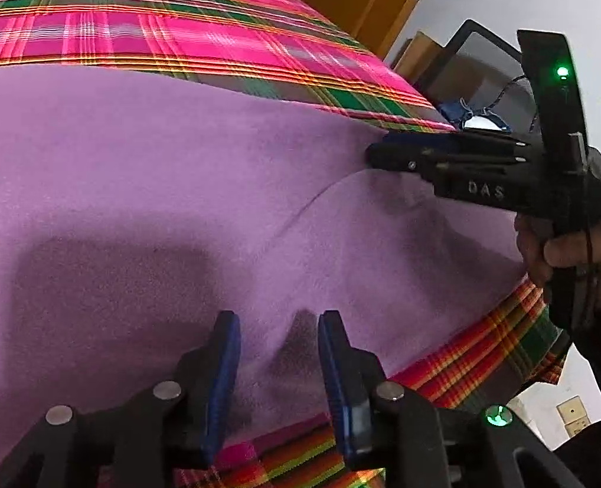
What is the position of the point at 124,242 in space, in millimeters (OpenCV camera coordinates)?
(-70, 0, 133)

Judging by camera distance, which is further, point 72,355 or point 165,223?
point 165,223

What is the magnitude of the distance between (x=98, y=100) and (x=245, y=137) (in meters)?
0.087

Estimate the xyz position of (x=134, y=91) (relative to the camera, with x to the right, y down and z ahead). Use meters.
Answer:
(-0.092, -0.085, 0.174)

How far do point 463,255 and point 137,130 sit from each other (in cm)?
22.0

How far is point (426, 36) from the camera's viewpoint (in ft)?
3.484

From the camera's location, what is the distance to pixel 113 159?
0.151 meters

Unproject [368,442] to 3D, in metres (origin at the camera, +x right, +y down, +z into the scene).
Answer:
(0.015, 0.044, 0.071)

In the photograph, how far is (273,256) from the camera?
16.2 cm

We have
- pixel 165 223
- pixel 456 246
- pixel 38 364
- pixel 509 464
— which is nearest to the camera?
pixel 509 464

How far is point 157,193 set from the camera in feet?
0.502

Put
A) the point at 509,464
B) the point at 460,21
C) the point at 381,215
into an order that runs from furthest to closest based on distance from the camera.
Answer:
the point at 460,21, the point at 381,215, the point at 509,464

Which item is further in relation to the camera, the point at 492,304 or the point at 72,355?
the point at 492,304

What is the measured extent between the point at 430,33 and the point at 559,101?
118.9cm

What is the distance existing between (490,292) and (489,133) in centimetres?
12.2

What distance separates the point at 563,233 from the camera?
180 mm

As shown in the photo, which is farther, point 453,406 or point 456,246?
point 456,246

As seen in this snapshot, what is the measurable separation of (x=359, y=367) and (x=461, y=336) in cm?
12.7

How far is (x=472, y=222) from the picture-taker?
266 mm

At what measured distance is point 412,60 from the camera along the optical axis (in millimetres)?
1129

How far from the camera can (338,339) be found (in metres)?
0.110

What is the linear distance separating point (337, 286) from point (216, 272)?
0.189 feet

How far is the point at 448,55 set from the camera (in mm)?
896
